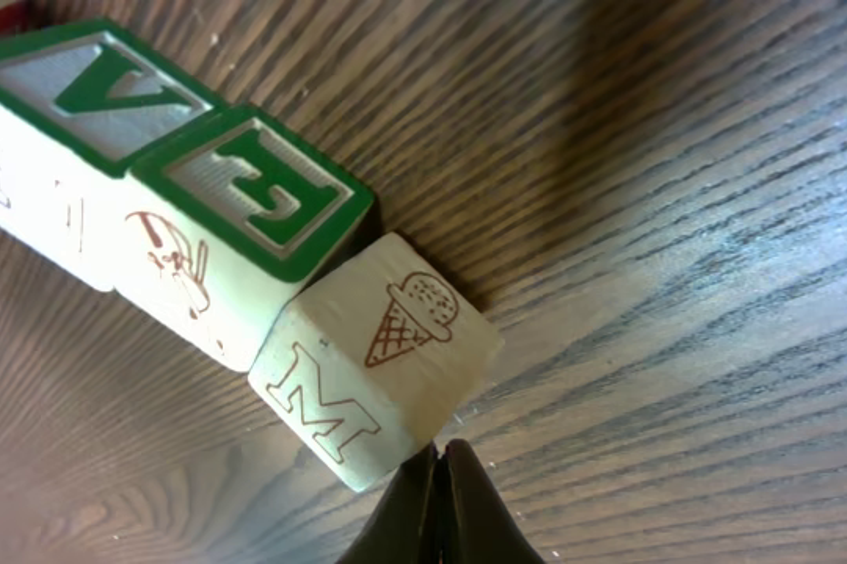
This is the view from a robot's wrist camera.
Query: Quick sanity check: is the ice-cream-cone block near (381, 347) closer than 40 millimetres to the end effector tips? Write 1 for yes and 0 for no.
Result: 1
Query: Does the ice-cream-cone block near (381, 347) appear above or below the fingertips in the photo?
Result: above
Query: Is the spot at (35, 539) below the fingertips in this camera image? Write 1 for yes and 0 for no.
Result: 1
